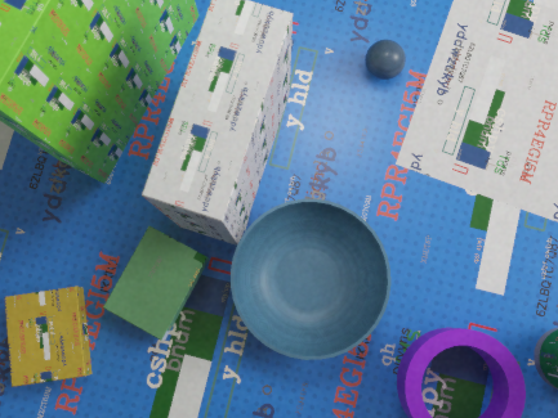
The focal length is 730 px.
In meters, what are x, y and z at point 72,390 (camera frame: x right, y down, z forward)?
(-0.198, 0.174, 0.700)

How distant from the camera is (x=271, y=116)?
62.3 cm

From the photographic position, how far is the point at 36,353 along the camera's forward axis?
0.679m

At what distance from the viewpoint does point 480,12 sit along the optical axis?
75.0 cm

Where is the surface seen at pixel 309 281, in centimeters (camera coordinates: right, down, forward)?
(3.0, 7.0, 70.9)

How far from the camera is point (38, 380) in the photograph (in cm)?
67.6

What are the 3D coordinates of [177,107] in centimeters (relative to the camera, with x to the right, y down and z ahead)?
(-7.4, -7.4, 52.5)

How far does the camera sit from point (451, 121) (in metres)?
0.735

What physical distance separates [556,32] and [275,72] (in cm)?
35.9

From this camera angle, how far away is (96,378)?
70.1 cm

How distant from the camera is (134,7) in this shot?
574 mm

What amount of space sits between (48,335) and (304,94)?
34.3cm

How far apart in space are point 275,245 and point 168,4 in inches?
9.74

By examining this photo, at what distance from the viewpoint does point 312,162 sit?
0.729m

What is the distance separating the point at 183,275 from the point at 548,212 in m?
0.359

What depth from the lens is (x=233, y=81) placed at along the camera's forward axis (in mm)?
528
